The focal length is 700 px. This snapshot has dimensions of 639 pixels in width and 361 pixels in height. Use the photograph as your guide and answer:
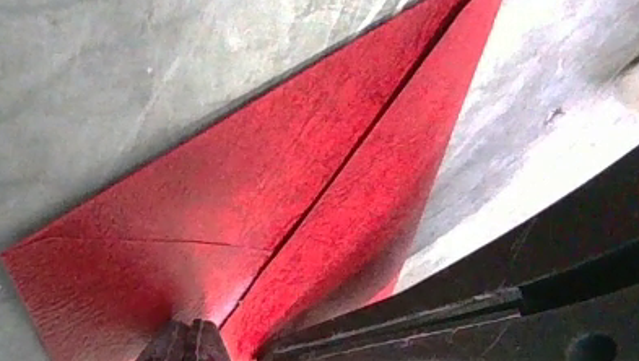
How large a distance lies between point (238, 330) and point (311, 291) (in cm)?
2.7

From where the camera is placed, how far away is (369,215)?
0.18m

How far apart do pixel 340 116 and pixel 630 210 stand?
2.82 inches

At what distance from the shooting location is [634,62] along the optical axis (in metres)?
0.26

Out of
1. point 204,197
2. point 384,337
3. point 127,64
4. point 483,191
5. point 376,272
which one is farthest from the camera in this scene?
point 483,191

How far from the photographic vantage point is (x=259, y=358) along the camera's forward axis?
18.8 cm

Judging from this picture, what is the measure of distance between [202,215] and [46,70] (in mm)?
48

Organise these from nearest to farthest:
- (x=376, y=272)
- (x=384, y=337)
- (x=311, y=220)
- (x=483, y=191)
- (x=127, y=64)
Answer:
(x=127, y=64), (x=311, y=220), (x=384, y=337), (x=376, y=272), (x=483, y=191)

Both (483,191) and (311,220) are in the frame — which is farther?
(483,191)

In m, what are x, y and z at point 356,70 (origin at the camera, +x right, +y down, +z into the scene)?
(0.006, -0.019, 0.128)

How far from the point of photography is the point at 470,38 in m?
0.15

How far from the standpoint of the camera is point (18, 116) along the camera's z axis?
80 mm

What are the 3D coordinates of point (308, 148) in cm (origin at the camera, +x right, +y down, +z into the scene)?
(-0.3, -0.6, 13.4)

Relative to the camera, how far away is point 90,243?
10.4 centimetres

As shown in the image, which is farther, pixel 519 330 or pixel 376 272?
pixel 376 272

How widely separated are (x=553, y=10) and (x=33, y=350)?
0.457 ft

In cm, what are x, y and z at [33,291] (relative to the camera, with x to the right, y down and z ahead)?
(-4.4, 1.7, 10.2)

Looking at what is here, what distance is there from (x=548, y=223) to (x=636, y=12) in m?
0.09

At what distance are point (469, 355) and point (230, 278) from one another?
60 millimetres

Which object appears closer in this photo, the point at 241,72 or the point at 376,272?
the point at 241,72

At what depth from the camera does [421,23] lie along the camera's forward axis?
13.4cm

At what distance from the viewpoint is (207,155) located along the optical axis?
0.11 m

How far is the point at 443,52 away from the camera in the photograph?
0.488 ft
